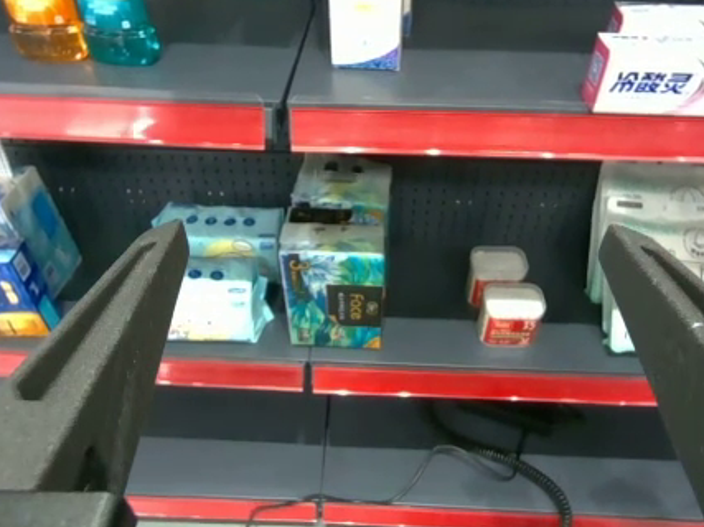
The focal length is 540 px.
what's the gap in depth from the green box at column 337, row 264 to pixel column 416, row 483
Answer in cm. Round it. 33 cm
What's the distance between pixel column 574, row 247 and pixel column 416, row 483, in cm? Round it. 52 cm
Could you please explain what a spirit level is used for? A spirit level is used to check whether a surface is perfectly horizontal or vertical.
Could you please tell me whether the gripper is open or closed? It is open.
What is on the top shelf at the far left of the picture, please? Orange and teal bottles.
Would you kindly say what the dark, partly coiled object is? It is a cable, lying on the bottom shelf.
